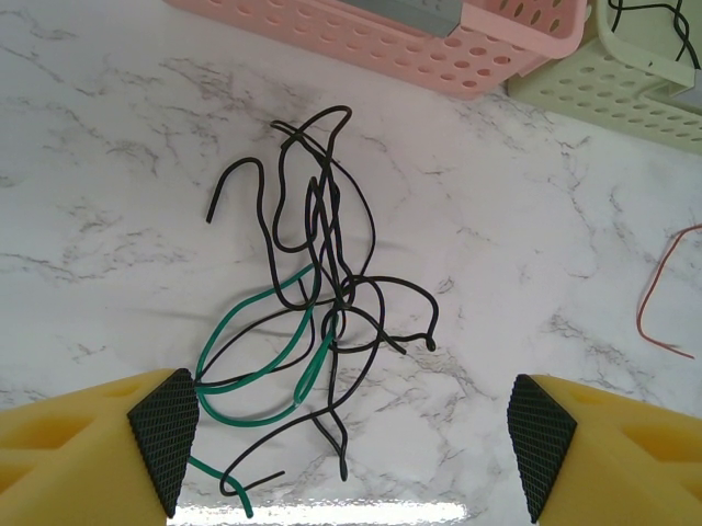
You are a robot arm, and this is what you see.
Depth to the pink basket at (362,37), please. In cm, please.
22.2 cm.
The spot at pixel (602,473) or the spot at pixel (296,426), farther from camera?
The spot at pixel (296,426).
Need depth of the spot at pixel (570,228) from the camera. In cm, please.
29.4 cm.
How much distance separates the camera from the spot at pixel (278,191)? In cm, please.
23.9 cm.
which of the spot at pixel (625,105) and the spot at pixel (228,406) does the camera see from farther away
The spot at pixel (625,105).
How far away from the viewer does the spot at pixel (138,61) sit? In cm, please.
22.3 cm.
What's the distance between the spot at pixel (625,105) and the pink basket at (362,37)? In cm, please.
17.4 cm.
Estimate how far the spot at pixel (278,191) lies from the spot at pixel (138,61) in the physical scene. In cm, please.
9.8 cm.
